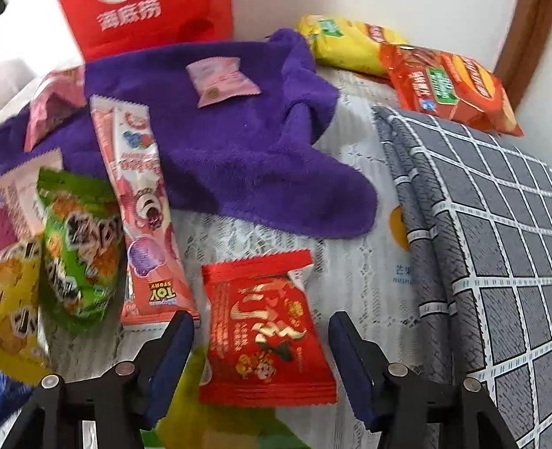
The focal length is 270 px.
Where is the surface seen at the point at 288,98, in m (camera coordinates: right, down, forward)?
(0.009, -0.087, 0.172)

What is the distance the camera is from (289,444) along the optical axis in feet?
0.28

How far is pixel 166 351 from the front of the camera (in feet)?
0.25

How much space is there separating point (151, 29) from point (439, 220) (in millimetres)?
377

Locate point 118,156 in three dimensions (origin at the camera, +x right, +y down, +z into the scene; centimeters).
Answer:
(-7.3, -3.3, 10.8)

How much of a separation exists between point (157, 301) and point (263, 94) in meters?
0.19

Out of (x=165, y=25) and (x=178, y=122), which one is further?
(x=165, y=25)

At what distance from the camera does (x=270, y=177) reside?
0.13m

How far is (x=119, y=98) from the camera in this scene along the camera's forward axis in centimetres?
23.6

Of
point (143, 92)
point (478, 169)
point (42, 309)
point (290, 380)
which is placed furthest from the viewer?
point (143, 92)

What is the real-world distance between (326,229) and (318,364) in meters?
0.07

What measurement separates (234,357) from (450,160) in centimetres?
17.5

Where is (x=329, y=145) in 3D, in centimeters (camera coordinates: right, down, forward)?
(4.0, -5.9, 19.5)

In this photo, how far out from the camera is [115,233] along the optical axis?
122mm

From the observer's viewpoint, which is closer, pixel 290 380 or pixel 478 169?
pixel 290 380

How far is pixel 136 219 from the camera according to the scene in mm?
108

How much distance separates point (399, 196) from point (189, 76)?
0.24m

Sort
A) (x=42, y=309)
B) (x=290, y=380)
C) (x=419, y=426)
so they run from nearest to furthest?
(x=419, y=426) → (x=290, y=380) → (x=42, y=309)

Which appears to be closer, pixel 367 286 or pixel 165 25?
pixel 367 286

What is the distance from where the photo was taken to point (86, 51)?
0.27 metres

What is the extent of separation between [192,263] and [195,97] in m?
0.17

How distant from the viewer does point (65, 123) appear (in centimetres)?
21.5

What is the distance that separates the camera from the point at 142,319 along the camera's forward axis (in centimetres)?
10.6
